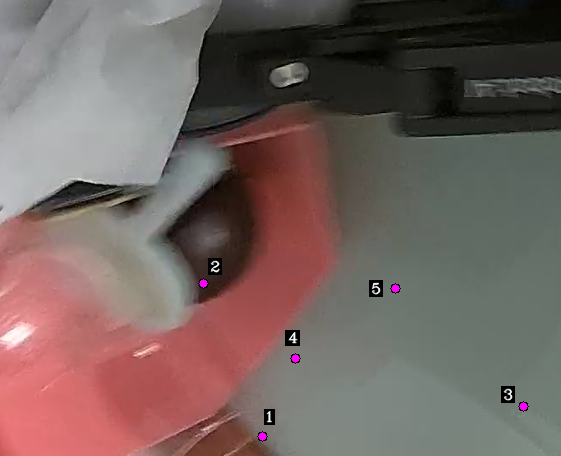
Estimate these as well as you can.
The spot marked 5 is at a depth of 16 in.
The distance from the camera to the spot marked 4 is 17 in.
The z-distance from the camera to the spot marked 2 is 13 in.
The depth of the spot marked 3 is 14 in.
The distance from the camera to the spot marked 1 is 17 in.
